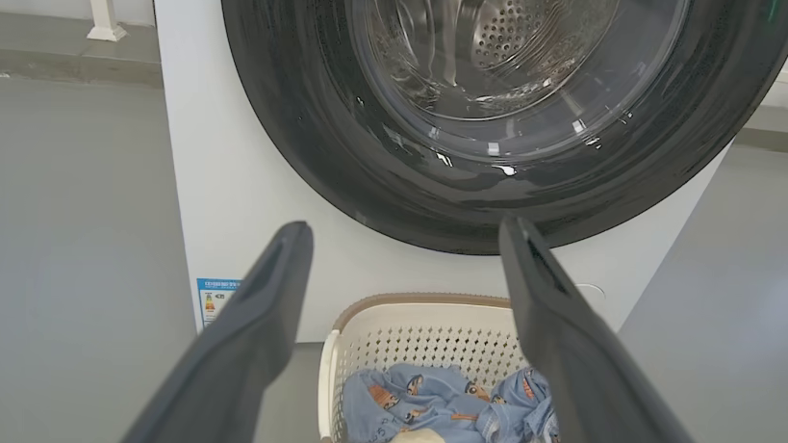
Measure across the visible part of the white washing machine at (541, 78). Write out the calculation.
True size ≈ 52.7 cm
Opposite edges: (165, 78), (774, 78)
Apparent size = 774 − 165 = 609 px
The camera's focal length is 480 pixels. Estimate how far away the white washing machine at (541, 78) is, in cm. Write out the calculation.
Distance from the camera = focal length × true size ÷ apparent size = 480 × 52.7 ÷ 609 = 41.5 cm
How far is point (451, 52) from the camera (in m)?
0.467
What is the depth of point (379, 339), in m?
0.548
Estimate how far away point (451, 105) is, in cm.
49.1
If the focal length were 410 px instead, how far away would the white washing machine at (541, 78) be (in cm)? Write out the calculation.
Distance from the camera = focal length × true size ÷ apparent size = 410 × 52.7 ÷ 609 = 35.5 cm
